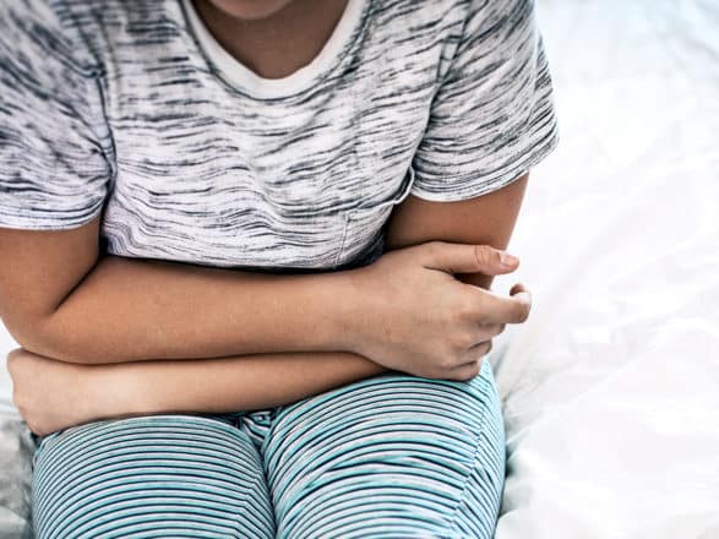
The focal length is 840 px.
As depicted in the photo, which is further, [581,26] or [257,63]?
[581,26]

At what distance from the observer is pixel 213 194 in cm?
65

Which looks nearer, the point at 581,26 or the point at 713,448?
the point at 713,448

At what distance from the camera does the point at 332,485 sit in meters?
0.67

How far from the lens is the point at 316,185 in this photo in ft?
2.13

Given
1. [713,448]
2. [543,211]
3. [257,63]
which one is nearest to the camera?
[257,63]

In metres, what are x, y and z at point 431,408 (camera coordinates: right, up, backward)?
(0.06, -0.12, -0.71)

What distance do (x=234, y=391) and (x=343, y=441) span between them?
112 millimetres

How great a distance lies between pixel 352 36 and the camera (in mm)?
592

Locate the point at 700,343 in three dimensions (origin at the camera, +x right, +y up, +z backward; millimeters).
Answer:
(327, -71, -795)

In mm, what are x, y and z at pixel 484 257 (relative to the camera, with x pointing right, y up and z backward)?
(104, 10, -696)

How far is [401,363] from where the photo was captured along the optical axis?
0.72 m

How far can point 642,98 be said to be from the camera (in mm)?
1123

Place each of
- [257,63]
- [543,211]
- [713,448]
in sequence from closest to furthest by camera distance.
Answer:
[257,63]
[713,448]
[543,211]

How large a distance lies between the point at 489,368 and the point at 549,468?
0.12 metres

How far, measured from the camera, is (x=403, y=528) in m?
0.62

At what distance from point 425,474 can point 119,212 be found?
33cm

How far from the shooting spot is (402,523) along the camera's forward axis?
2.05ft

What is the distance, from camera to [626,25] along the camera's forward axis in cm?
126

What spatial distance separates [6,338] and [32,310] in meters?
0.26

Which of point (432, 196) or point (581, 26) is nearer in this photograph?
point (432, 196)

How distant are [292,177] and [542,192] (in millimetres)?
490

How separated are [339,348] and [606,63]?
0.71m
